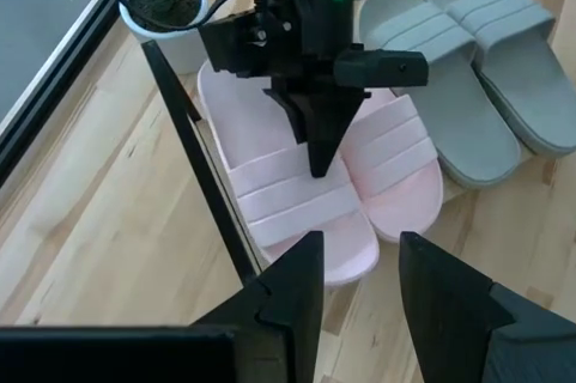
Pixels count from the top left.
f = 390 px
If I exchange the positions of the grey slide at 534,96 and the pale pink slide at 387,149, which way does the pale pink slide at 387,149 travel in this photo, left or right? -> right
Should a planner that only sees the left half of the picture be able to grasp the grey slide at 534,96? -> no
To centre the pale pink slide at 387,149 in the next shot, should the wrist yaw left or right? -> right
